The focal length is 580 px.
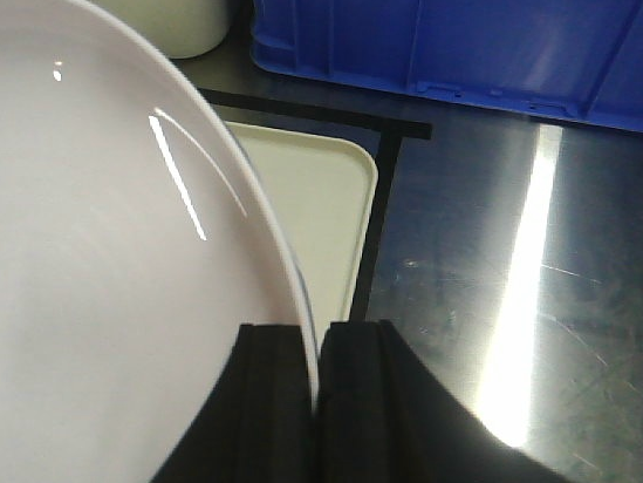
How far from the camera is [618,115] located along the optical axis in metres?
0.45

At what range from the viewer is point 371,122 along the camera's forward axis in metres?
0.46

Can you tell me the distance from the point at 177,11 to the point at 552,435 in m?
0.40

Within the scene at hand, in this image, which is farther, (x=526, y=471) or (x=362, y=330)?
(x=362, y=330)

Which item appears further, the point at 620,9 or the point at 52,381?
the point at 620,9

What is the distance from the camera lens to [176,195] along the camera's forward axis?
0.500 ft

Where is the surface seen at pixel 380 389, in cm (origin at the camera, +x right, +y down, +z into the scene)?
(0.9, 2.4, 9.6)

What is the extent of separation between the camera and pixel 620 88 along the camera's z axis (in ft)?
1.40

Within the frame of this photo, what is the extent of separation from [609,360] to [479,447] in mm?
323

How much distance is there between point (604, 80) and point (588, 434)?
24.5 centimetres

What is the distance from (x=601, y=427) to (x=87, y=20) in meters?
0.33

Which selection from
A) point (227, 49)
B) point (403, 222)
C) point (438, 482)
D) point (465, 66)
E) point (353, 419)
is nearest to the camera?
point (438, 482)

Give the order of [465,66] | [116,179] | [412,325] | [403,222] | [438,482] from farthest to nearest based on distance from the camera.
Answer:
[465,66]
[403,222]
[412,325]
[116,179]
[438,482]

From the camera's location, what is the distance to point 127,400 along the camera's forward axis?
0.544 ft

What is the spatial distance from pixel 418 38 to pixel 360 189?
124mm

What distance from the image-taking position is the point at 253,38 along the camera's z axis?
1.556 ft

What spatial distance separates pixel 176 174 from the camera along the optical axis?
0.15 metres

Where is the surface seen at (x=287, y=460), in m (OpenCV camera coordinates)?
(-0.005, 0.029, 0.080)

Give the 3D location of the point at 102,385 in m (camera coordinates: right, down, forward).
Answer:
(-0.062, 0.041, 0.168)

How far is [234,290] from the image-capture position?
0.492ft

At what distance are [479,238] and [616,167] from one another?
0.416 ft

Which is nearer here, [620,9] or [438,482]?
[438,482]

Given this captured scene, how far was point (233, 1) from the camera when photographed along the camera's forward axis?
50.1 centimetres
